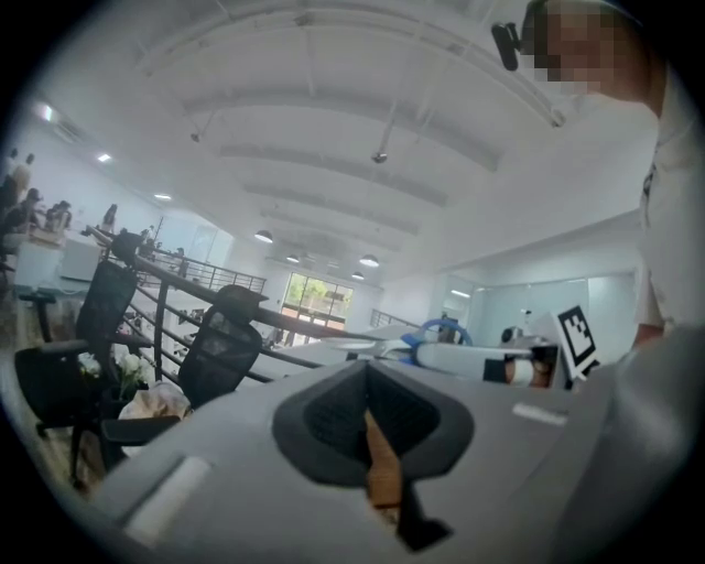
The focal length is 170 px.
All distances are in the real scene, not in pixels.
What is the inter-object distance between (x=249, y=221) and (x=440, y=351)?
6.93 m

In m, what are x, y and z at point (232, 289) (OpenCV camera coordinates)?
(-0.673, 0.054, 0.739)

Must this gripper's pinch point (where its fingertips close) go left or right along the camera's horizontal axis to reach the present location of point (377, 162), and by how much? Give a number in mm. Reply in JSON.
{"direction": "right", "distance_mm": 178}

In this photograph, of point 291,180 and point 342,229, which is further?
point 342,229

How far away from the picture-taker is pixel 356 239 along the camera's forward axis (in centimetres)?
593.7

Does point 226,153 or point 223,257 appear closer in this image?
point 226,153

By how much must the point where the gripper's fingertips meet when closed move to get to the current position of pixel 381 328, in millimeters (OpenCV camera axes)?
(285, 701, 2331)

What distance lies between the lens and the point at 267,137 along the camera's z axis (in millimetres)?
2453

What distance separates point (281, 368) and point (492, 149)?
4449 mm

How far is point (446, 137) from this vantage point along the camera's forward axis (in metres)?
1.77

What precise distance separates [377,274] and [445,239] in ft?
14.55

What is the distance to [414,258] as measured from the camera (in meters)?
4.57

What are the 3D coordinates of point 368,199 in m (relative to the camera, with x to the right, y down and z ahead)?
(0.160, -2.035, 4.042)

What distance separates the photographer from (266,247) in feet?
21.97

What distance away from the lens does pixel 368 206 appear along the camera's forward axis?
435.3cm

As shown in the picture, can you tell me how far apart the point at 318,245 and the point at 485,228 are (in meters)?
6.23

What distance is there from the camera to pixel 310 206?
4705 mm

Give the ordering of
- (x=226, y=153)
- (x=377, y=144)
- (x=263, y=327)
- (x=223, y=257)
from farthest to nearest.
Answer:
(x=263, y=327) → (x=223, y=257) → (x=226, y=153) → (x=377, y=144)

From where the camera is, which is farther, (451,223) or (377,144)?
(451,223)

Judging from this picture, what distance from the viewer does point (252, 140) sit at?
2531mm

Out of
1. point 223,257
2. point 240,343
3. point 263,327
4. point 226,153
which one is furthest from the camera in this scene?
point 263,327

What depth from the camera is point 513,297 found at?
9.795 feet

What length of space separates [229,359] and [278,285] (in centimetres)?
733.9

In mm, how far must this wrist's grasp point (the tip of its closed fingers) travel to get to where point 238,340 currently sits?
740

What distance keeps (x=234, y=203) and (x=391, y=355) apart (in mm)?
6168

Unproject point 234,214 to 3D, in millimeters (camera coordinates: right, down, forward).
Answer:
(-4129, -2089, 4392)

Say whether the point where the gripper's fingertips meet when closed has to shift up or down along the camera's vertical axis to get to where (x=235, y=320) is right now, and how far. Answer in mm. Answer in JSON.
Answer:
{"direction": "down", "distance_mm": 134}
